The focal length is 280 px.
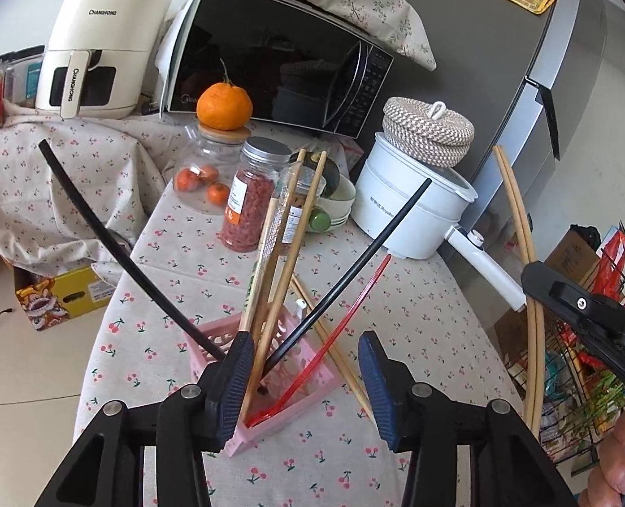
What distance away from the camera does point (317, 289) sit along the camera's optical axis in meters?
0.375

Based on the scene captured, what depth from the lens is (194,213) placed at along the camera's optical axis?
1.301 feet

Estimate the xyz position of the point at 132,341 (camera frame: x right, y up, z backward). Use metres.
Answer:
(-0.175, -0.084, -0.217)

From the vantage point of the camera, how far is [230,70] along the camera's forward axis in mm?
389

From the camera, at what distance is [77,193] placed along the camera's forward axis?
7.5cm

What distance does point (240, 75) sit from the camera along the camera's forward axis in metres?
0.408

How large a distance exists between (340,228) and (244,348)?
1.431ft

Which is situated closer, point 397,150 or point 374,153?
point 397,150

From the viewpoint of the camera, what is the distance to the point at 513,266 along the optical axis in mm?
2053

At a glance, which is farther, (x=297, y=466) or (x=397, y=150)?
(x=397, y=150)

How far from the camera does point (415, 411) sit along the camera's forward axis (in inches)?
2.68

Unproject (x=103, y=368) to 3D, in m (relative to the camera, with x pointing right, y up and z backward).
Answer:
(-0.191, -0.102, -0.181)

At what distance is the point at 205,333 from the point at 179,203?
0.311 metres

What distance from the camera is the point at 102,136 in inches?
13.45

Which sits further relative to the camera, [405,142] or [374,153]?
[374,153]

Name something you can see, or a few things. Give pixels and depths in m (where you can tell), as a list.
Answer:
- pink slotted basket (302, 398)
- microwave (280, 65): 0.431 m
- white electric pot (436, 219): 0.453 m
- air fryer (101, 42)

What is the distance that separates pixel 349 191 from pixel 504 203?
0.535 metres

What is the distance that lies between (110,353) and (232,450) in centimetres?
14.6
